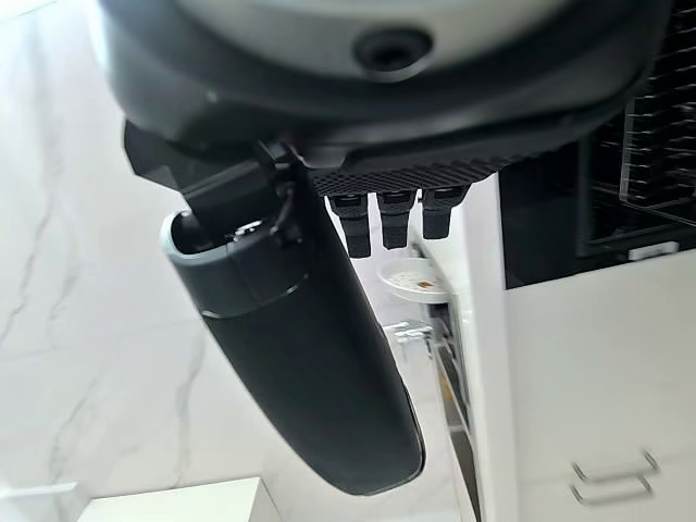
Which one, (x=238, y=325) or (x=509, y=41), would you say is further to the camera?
(x=238, y=325)

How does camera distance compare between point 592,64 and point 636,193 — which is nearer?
point 592,64

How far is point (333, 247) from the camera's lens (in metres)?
0.07

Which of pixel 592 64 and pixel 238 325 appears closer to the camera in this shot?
pixel 592 64

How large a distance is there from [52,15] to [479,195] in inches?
40.24

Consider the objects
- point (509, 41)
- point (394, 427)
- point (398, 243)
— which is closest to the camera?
point (509, 41)

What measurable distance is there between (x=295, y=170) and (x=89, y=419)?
1.46 m

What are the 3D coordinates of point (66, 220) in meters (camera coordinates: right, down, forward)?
(-0.747, -0.137, 0.876)

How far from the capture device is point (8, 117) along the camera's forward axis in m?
0.79

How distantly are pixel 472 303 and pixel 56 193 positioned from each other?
104.3 cm

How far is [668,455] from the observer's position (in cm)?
54.9

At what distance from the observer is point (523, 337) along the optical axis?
46.6 centimetres

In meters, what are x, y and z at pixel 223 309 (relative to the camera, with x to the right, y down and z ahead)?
(-0.026, 0.008, 0.068)

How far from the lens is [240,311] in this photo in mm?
69

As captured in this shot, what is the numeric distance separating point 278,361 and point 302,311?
0.01 metres

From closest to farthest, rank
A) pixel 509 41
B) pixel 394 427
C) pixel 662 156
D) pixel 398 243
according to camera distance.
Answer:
pixel 509 41
pixel 394 427
pixel 398 243
pixel 662 156

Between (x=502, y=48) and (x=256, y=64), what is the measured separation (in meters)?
0.03

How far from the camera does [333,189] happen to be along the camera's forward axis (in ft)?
0.27

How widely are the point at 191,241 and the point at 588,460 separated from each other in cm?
73.4

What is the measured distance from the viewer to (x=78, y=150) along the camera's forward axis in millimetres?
815

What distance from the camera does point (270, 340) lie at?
7.2 cm

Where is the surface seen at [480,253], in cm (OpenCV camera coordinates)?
(15.1, -2.0, 37.6)

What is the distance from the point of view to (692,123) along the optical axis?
38.8 cm
